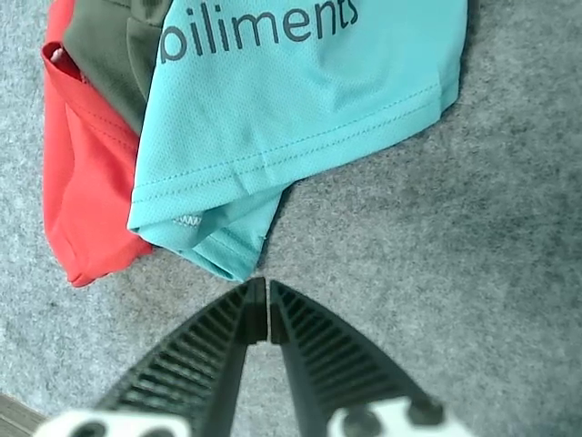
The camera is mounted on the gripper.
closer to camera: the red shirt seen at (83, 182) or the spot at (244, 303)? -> the spot at (244, 303)
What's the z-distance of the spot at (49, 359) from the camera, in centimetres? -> 27.8 centimetres
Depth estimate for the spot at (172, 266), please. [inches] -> 9.8 inches
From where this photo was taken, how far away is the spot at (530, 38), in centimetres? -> 19.1 centimetres
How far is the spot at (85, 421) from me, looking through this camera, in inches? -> 2.9 inches
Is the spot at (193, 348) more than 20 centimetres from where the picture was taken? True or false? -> false
